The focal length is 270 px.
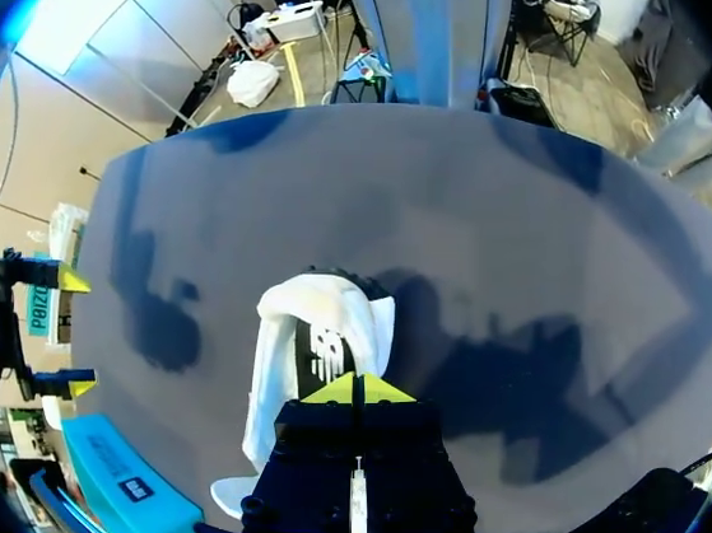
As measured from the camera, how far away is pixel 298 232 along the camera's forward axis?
0.282 metres

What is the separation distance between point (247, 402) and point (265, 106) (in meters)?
1.683

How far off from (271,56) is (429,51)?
1798 millimetres

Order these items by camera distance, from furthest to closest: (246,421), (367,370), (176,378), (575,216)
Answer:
(176,378)
(246,421)
(575,216)
(367,370)

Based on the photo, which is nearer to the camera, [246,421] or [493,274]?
[493,274]

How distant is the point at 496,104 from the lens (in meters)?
0.695

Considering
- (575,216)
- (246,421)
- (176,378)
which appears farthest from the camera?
(176,378)

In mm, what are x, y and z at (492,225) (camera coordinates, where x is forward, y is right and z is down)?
(234, 131, -40)

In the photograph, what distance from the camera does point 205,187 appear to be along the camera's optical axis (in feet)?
1.108

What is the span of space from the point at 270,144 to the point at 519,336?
365 millimetres

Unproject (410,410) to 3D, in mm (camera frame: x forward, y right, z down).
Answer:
(81, 19, 49)

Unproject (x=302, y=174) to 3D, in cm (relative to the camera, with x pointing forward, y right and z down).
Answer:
(29.6, -6.2, -10.7)

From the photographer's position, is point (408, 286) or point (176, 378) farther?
point (176, 378)

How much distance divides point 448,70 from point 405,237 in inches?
18.87

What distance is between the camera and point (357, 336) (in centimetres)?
14.4

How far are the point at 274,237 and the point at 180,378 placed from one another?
9.51 inches

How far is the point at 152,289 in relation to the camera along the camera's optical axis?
33.4 cm

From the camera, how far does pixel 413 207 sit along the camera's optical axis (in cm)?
25.7

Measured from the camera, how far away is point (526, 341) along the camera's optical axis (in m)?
0.206

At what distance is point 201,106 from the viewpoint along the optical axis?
1.583 m

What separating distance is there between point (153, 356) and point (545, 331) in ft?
1.675

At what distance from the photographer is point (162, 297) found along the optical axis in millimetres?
324

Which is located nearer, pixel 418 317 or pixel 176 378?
pixel 418 317
